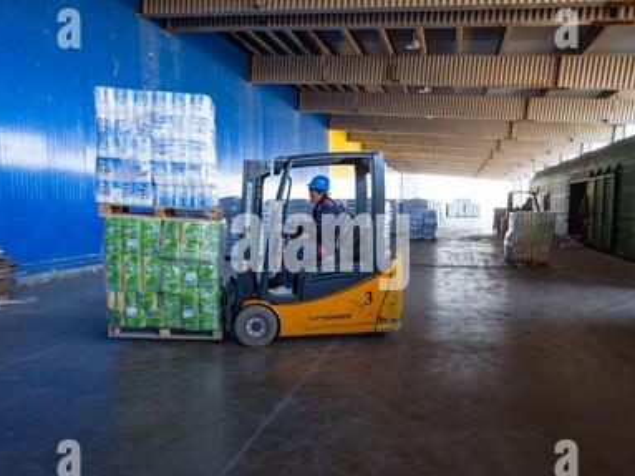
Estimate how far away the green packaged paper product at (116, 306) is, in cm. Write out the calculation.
Edges: (115, 290), (115, 325)
True span ≈ 35.1 cm
Span in the image = 325 - 290 = 35 px
Focal length ≈ 550 px
Distance = focal length × true span / span in the image = 550 × 35.1 / 35 = 551.6 cm
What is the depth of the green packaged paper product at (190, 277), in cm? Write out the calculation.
Edges: (190, 262), (190, 292)
True span ≈ 30.3 cm
Span in the image = 292 - 262 = 30 px
Distance = focal length × true span / span in the image = 550 × 30.3 / 30 = 555.5 cm
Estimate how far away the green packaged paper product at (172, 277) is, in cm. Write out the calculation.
Edges: (171, 259), (171, 293)
True span ≈ 33.6 cm
Span in the image = 293 - 259 = 34 px
Distance = focal length × true span / span in the image = 550 × 33.6 / 34 = 543.5 cm
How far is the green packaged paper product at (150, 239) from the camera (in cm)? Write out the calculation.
Edges: (151, 217), (150, 256)
True span ≈ 37.5 cm
Span in the image = √((151 - 150)² + (256 - 217)²) = 39 px
Distance = focal length × true span / span in the image = 550 × 37.5 / 39 = 528.8 cm
